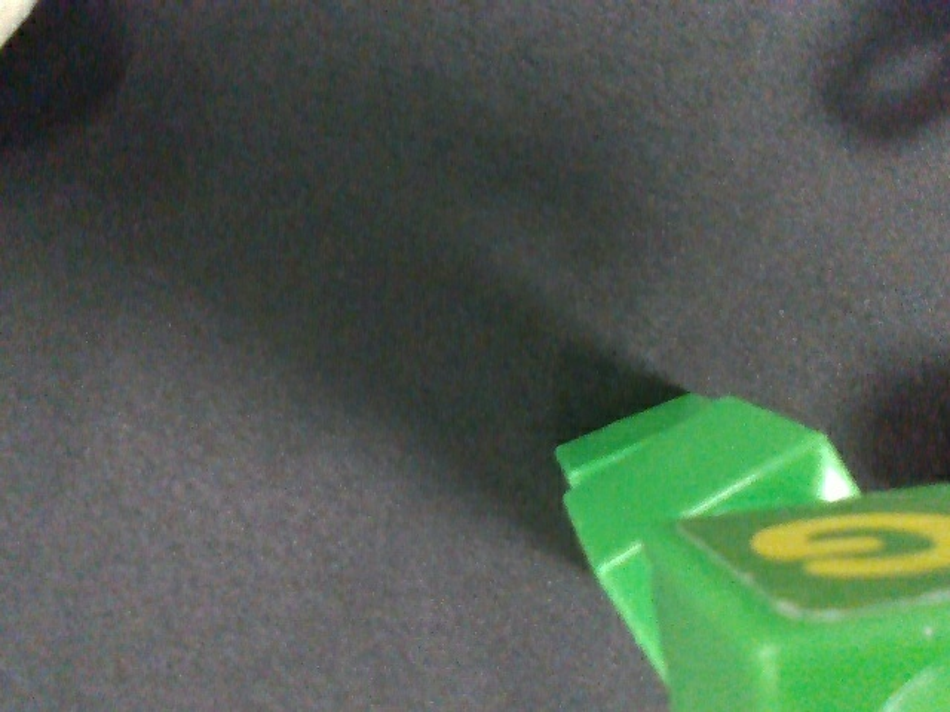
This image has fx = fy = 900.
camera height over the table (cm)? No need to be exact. 19 cm
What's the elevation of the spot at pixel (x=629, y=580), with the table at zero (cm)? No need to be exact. 8 cm
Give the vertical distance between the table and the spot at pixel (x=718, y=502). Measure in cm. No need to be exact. 8 cm
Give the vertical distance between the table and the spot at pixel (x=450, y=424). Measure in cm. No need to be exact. 0 cm
